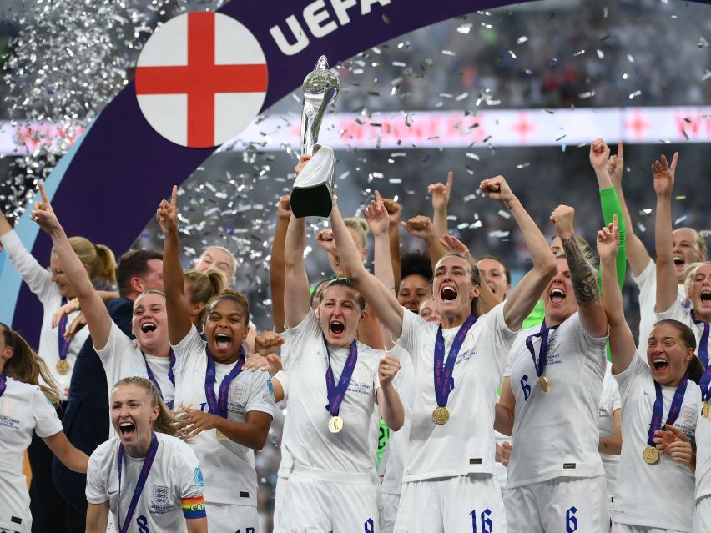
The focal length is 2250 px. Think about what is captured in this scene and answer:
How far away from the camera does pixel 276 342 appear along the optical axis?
10.8 meters

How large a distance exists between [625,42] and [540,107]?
2.39 m

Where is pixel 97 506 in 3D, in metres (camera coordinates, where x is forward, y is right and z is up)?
(10.10, -1.16, -1.08)

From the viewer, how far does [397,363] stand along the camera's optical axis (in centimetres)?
994

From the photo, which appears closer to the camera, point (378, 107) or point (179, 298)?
point (179, 298)

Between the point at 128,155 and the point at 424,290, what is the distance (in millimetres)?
2701

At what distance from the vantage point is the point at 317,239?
41.0 feet

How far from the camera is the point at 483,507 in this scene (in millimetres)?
10038

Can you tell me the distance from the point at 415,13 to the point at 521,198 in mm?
13207

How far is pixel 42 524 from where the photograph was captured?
1334 centimetres

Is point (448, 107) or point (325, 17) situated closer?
point (325, 17)

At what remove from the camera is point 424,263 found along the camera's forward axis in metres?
13.5

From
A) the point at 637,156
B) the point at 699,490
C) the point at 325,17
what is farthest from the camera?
the point at 637,156

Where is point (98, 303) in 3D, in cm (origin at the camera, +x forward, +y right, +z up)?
(1134, -129, -18)

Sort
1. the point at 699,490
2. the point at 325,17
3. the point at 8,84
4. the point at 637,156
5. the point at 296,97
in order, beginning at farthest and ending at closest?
1. the point at 637,156
2. the point at 296,97
3. the point at 8,84
4. the point at 325,17
5. the point at 699,490

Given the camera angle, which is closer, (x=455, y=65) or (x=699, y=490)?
(x=699, y=490)

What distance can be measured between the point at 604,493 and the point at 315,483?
1403 millimetres

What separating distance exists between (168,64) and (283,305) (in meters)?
3.15

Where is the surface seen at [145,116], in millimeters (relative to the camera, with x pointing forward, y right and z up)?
(14933, -1390, 995)

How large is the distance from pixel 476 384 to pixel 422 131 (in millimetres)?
15330

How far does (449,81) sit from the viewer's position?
30.2m

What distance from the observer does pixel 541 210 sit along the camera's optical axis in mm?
27885

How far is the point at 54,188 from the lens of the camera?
15.2 metres
